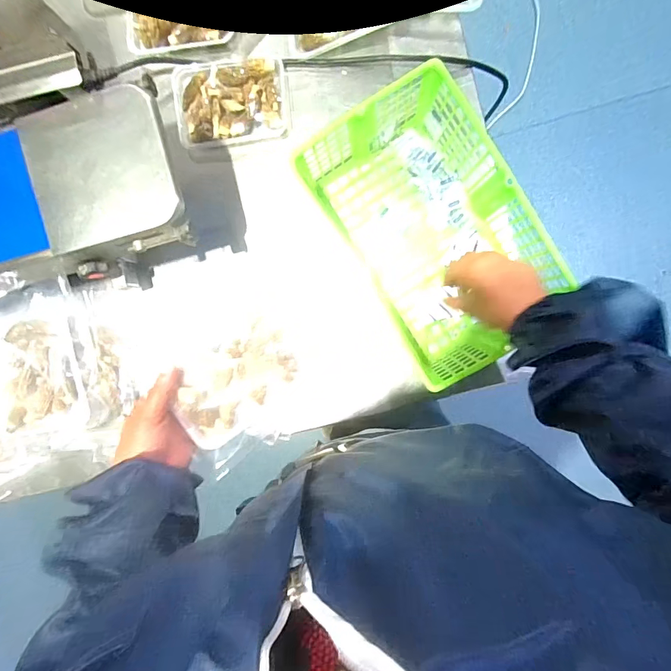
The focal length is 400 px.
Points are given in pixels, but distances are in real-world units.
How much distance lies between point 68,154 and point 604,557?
0.573 meters

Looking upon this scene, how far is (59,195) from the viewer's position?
44.2cm

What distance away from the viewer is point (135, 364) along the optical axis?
570 millimetres

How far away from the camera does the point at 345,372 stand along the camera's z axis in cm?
63.8

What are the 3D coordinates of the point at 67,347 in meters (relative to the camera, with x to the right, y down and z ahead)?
(-0.367, 0.017, 0.543)

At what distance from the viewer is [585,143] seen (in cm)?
137.6

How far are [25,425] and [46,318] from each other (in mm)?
151

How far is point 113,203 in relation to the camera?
44.0 cm

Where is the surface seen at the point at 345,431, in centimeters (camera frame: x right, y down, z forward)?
(1.6, 14.5, 60.2)

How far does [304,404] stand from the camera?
2.077 ft

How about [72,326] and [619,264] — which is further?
[619,264]

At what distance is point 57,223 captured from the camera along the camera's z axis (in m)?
0.447

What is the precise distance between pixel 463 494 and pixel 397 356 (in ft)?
1.364

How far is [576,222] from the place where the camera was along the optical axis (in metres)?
1.411

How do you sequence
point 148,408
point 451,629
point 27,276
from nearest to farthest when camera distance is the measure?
point 451,629 < point 148,408 < point 27,276

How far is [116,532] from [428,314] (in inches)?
17.75

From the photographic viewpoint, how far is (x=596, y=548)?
182mm

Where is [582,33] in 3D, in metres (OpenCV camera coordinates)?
(0.801, -0.980, 1.315)

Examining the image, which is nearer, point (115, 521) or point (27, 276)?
point (115, 521)

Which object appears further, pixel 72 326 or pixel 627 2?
pixel 627 2

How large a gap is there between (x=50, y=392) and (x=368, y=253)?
0.485 metres

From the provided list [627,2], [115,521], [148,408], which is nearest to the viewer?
[115,521]
